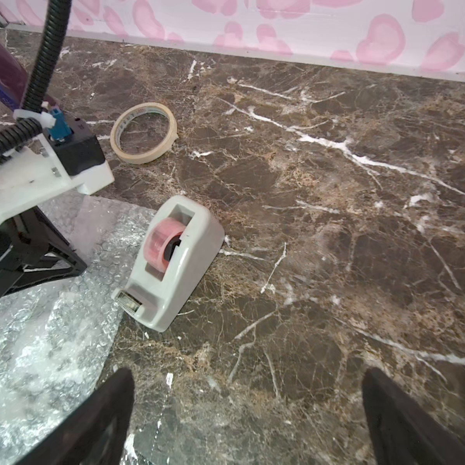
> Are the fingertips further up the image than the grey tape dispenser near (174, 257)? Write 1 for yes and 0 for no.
0
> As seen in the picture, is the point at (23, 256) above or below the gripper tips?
above
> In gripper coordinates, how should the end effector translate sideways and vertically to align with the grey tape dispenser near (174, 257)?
2.6 inches to the left, 1.5 inches down
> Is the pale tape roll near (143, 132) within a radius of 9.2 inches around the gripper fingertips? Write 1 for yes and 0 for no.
0
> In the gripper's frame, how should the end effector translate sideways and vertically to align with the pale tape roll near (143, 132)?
5.7 inches to the left, 1.7 inches up
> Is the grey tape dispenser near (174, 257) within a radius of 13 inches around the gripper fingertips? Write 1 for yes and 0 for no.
1
